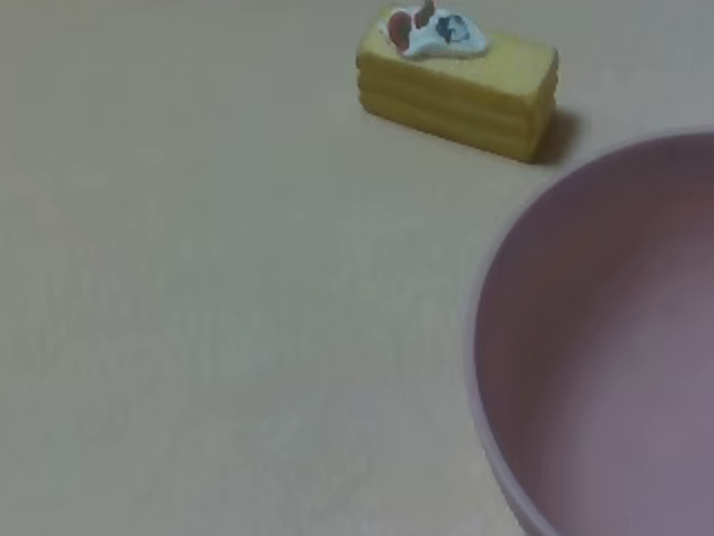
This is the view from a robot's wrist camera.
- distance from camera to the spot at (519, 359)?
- Roughly 38.9 cm.
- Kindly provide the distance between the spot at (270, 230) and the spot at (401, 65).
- Roughly 7.3 cm.
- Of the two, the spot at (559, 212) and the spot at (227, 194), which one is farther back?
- The spot at (227, 194).
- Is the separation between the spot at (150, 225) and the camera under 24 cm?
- No.
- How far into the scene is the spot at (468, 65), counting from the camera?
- Roughly 46.4 cm.
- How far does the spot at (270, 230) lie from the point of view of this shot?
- Roughly 46.9 cm.
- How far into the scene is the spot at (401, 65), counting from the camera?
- Roughly 46.8 cm.
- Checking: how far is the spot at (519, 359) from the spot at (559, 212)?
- Roughly 4.4 cm.
